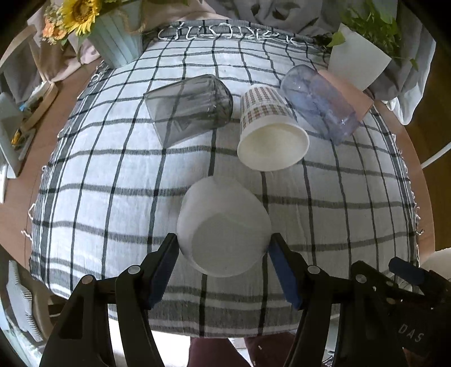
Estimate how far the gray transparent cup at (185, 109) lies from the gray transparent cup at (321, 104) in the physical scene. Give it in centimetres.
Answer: 17.4
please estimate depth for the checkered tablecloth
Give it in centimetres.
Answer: 17.9
